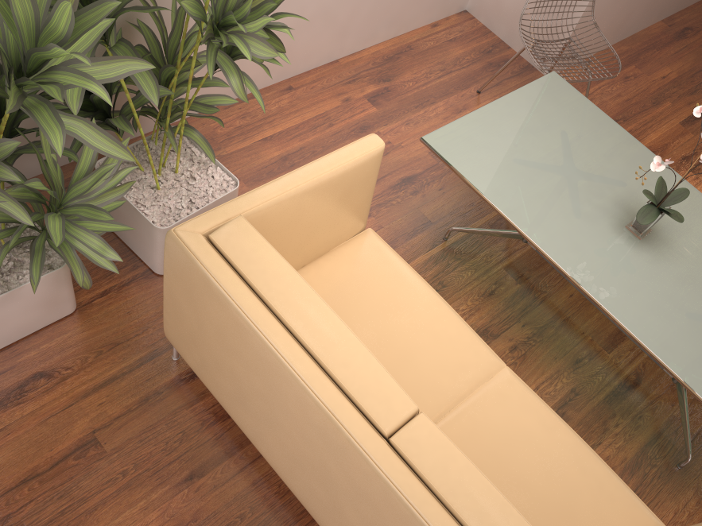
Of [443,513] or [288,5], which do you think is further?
[288,5]

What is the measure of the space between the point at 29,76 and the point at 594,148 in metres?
2.33

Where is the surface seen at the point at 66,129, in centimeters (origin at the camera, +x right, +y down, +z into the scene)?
(-72, -34, 182)

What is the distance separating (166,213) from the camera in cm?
278

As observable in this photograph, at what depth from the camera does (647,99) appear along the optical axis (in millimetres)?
4527

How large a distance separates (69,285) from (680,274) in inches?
93.1

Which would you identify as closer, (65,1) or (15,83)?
(65,1)

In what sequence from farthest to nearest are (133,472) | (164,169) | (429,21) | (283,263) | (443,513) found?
(429,21) → (164,169) → (133,472) → (283,263) → (443,513)

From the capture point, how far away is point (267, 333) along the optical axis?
1.94 meters

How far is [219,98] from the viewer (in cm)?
290

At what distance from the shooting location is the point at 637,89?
457 cm

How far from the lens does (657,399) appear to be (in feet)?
10.2

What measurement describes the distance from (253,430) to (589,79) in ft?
8.28

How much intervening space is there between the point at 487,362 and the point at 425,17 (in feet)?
8.60

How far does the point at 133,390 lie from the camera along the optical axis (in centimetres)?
259

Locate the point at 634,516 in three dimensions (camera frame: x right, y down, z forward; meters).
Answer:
(0.94, 0.84, 2.27)

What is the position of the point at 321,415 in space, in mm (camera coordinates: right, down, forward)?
(-80, 410, 1863)

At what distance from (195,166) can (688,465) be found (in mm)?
2434

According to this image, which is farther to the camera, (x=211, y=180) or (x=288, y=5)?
(x=288, y=5)

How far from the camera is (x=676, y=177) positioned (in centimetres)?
318

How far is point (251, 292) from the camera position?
2.01 m

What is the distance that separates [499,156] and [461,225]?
57 cm

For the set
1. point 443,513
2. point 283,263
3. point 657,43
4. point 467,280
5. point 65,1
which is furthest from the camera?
point 657,43
